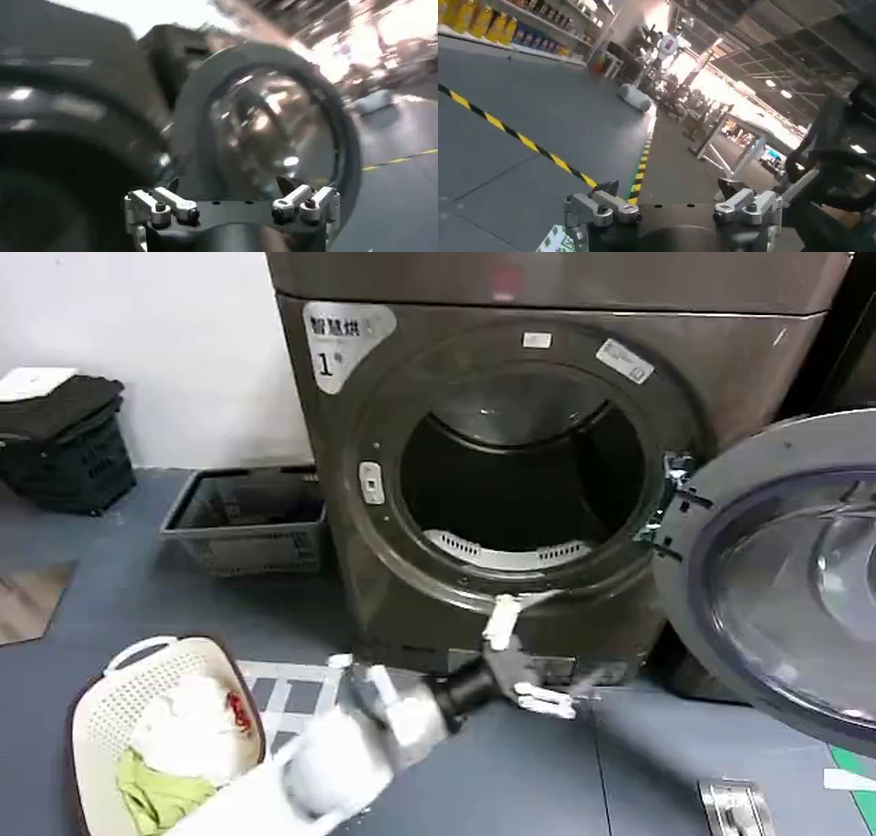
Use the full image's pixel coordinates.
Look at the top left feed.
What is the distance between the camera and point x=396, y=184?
Around 4.0 feet.
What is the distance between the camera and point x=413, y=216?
It's 3.0 feet away.
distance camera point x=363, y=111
Estimated at 13.0 feet.
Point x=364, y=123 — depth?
It's 11.0 feet away.
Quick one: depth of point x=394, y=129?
Roughly 7.5 feet from the viewpoint.
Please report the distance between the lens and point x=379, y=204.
I'd say 3.7 feet.
